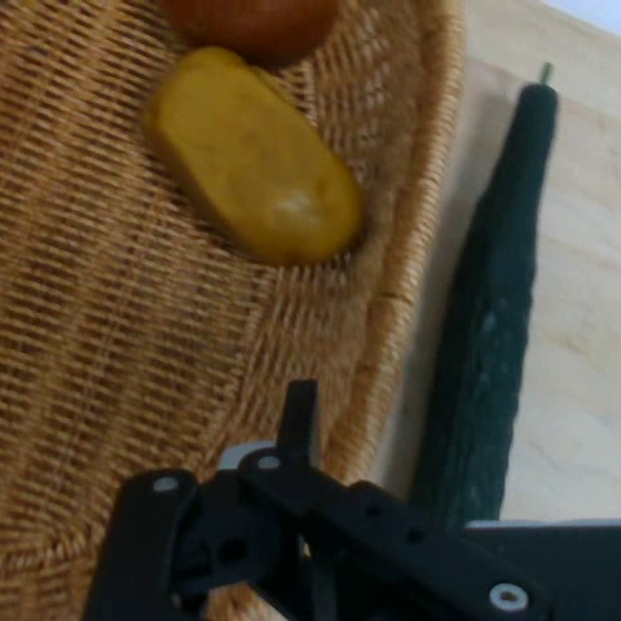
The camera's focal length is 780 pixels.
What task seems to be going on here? The gripper seems to be moving produce into or out of the basket, though it isn't clear which.
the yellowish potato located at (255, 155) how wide About 5.3 cm.
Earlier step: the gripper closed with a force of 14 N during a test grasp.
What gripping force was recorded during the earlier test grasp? The recorded gripping force was 14 N.
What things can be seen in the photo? A woven basket, a yellowish potato-like item, part of a reddish-brown round item, a long dark green cucumber, a black gripper and a light wooden surface are in view.
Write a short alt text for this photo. A robot gripper reaches over a woven basket of produce on a light wooden surface.
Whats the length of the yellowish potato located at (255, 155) About 9.3 cm.
